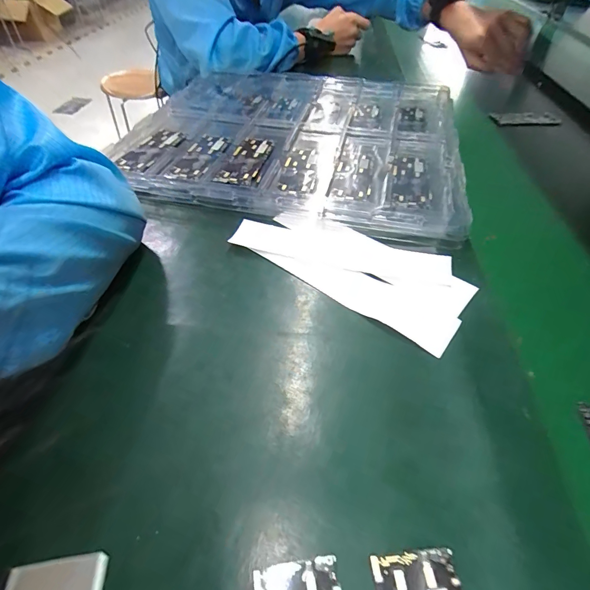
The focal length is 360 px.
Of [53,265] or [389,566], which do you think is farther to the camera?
[53,265]

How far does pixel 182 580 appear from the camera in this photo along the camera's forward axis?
0.598 ft

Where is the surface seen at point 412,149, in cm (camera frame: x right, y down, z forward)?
(16.2, -20.1, 49.0)

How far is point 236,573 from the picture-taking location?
18.4cm

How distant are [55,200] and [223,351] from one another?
160mm

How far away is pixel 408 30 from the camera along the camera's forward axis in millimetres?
768

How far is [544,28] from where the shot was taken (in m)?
1.185

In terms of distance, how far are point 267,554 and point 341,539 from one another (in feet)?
0.134

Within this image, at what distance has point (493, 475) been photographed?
8.61 inches

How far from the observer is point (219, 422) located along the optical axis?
9.46 inches

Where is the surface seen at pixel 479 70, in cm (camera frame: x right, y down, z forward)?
(34.4, -41.8, 66.2)

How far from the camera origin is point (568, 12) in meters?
1.344

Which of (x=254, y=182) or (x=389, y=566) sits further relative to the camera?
(x=254, y=182)

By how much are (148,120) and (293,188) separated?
26.0cm

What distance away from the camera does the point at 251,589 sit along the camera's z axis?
0.180 meters

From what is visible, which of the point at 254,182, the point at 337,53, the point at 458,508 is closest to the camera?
the point at 458,508

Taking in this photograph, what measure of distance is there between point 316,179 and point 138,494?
1.194ft

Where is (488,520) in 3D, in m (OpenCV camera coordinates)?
(0.111, 0.130, 0.204)

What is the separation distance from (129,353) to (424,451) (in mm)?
226

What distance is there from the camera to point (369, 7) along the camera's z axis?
31.47 inches

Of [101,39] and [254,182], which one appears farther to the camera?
[101,39]

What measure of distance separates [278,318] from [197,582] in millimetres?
178

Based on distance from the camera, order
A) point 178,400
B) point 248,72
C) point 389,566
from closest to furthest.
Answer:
point 389,566 → point 178,400 → point 248,72
